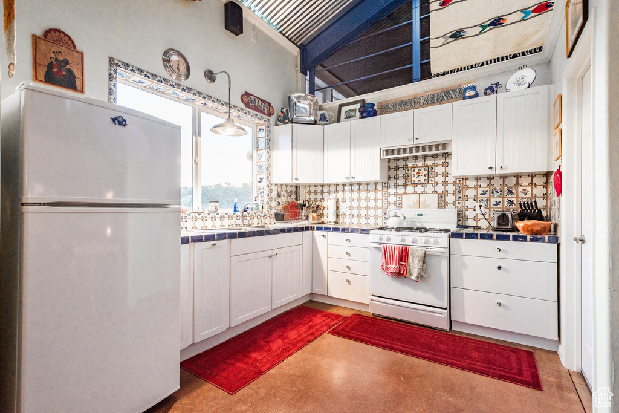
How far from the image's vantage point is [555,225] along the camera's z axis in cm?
250

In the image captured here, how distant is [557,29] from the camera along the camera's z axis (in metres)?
2.39

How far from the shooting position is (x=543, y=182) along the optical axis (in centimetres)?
290

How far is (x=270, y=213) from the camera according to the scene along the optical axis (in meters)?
3.84

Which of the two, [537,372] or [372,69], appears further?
[372,69]

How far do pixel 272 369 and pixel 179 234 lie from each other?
3.73 ft

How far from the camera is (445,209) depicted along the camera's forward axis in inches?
129

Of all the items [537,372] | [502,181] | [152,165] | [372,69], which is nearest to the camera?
[152,165]

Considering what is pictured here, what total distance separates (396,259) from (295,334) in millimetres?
1135

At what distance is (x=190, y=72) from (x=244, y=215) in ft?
5.00

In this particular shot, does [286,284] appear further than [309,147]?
No

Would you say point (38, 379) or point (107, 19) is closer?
point (38, 379)

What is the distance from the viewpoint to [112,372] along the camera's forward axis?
1.48 m

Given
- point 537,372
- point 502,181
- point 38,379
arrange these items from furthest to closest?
point 502,181 → point 537,372 → point 38,379

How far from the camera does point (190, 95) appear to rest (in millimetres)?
2871

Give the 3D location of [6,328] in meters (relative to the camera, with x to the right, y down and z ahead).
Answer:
(-1.29, 0.52, 1.32)

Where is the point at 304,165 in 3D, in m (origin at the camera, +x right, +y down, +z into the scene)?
(-0.06, -0.51, 3.85)

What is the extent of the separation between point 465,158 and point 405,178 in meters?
0.73

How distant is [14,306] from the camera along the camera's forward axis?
1.27 metres

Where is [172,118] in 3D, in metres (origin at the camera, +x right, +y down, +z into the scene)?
(-1.30, -0.84, 2.93)

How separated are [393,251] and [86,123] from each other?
248cm

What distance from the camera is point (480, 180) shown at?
319cm

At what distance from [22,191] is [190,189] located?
1.75m
